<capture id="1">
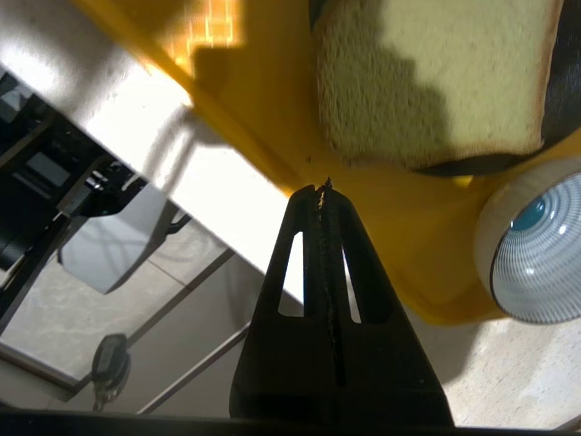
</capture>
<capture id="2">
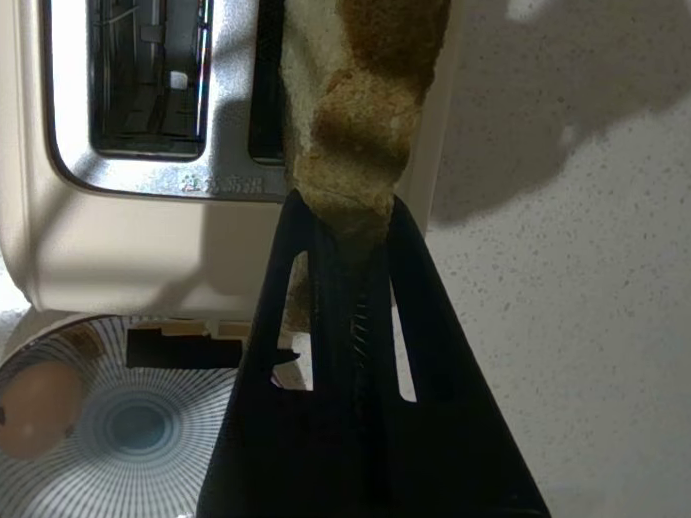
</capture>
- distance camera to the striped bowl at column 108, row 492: 371 mm.
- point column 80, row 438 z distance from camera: 346 mm.
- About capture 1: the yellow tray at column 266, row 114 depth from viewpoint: 237 mm.
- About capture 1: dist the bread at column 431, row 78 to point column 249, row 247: 157 mm.
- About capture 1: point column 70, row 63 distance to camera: 208 mm.
